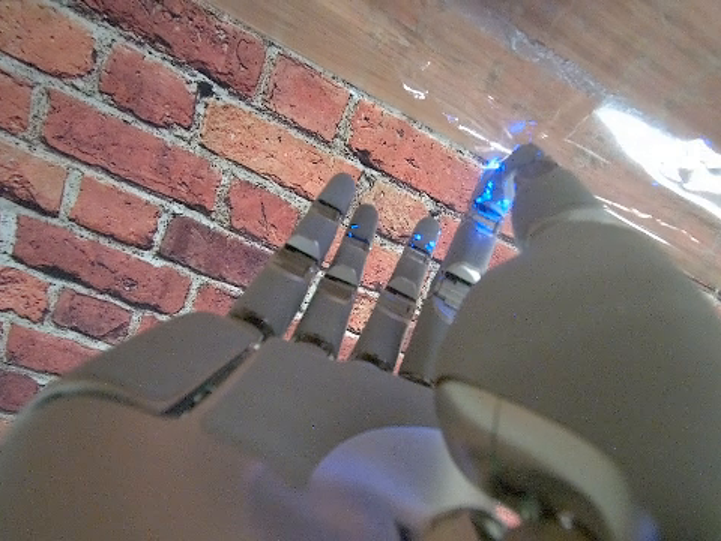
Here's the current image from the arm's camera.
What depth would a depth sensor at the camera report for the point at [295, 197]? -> 42.3 cm
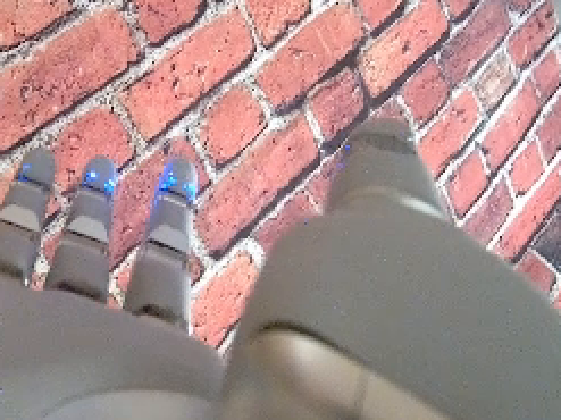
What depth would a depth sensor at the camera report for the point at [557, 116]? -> 96.8 cm
